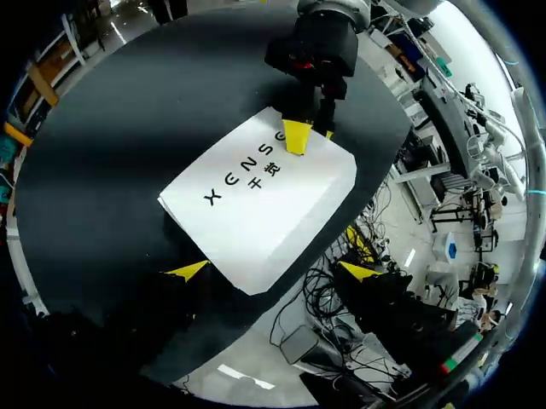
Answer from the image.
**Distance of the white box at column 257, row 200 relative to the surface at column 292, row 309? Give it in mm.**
960

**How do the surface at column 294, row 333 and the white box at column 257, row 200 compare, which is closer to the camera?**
white box at column 257, row 200

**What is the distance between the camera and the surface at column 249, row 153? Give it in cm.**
20.2

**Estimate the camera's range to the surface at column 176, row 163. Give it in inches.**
9.0

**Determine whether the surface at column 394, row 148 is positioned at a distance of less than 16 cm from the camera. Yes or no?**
No

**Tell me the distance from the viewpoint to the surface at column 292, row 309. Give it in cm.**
89.4

